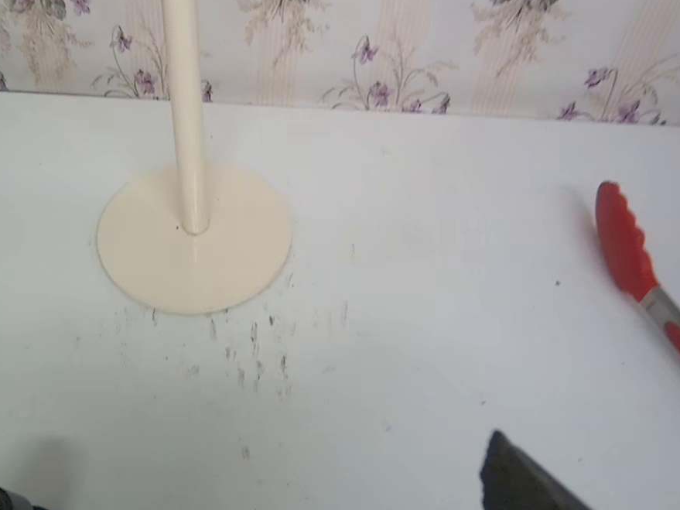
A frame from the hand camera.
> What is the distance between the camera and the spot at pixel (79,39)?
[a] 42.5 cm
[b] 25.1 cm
a
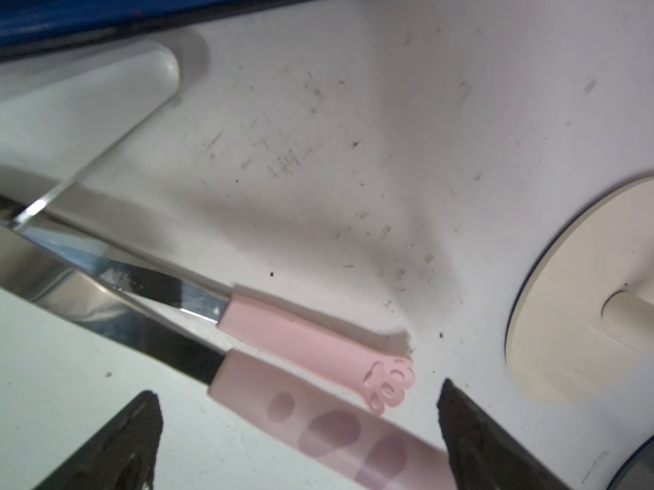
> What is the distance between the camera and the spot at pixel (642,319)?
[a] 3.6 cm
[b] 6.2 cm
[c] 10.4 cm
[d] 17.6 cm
d
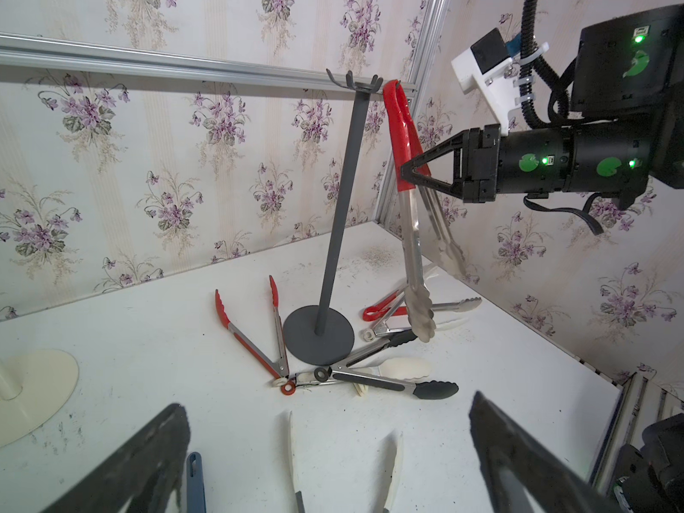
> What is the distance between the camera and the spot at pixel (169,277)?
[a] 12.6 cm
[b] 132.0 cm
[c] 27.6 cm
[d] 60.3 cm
d
